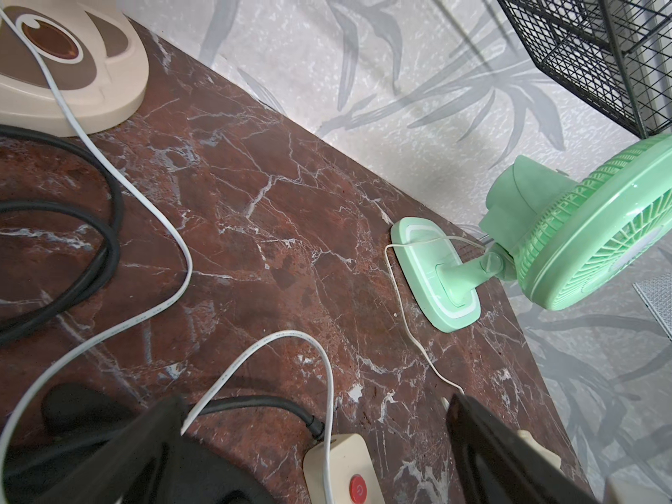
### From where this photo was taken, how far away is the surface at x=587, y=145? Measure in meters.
0.636m

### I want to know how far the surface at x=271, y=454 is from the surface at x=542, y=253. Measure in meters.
0.330m

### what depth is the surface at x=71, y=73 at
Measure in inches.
8.0in

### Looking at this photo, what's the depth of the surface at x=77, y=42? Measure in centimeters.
21.8cm

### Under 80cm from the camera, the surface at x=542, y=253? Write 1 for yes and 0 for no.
1

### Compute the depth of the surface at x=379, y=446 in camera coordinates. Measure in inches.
10.9in

